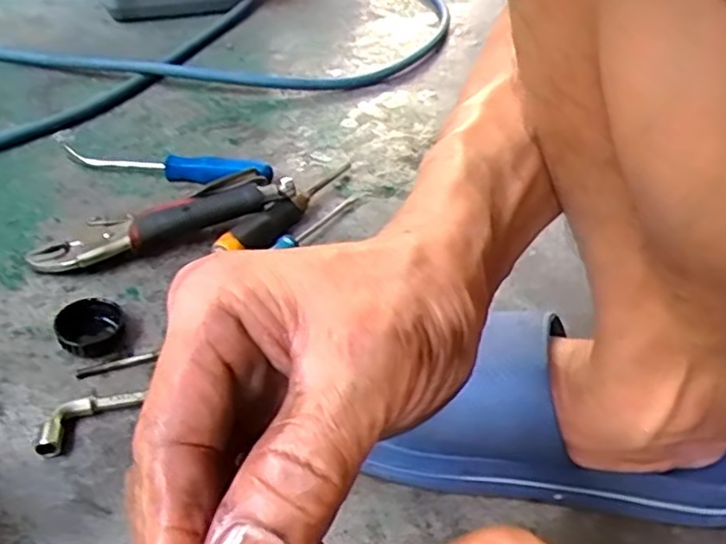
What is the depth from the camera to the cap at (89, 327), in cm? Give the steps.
Edges: (53, 327), (125, 327)
Physical span across the view ~ 5.2 cm
Apparent span = 125 - 53 = 72 px
Focal length ~ 660 px
Distance from the camera = focal length * physical span / apparent span = 660 * 5.2 / 72 = 47.7 cm
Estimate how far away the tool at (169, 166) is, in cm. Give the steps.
Edges: (71, 157), (273, 173)
Physical span across the view ~ 19.3 cm
Apparent span = sqrt((273 - 71)**2 + (173 - 157)**2) = 203 px
Distance from the camera = focal length * physical span / apparent span = 660 * 19.3 / 203 = 62.7 cm
